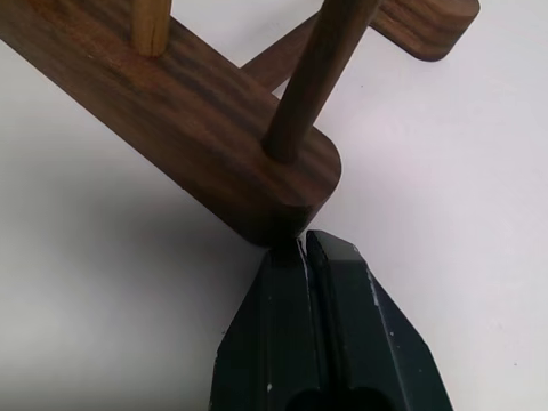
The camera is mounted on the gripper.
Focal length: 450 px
i need the depth for the spot at pixel <234, 153>
(a) 1.9 inches
(b) 3.6 inches

b

Is the camera more than 2.6 inches away from the spot at pixel <42, 7>?
(a) Yes
(b) No

a

Of the spot at pixel <284, 252> and the spot at pixel <422, 256>, which sits deeper in the scene?
(a) the spot at pixel <284, 252>
(b) the spot at pixel <422, 256>

b

how far away is the spot at pixel <87, 333> from the spot at pixel <42, 7>
(a) 6.0 inches
(b) 12.8 inches
(c) 2.8 inches

c

